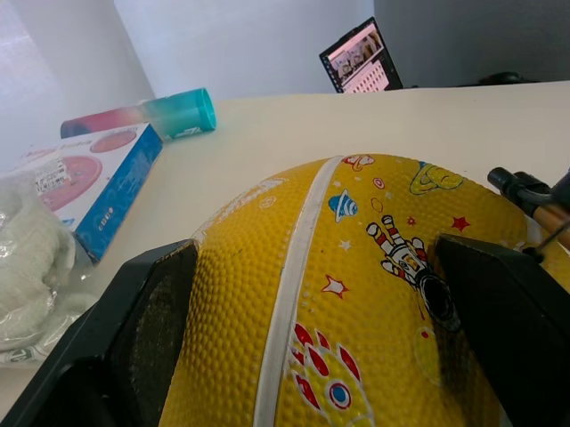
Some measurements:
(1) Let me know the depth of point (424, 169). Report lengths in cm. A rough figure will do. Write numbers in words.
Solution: twelve centimetres
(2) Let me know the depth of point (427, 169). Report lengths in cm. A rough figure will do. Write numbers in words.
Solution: twelve centimetres
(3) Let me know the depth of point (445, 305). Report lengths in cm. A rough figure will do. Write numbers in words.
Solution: nine centimetres
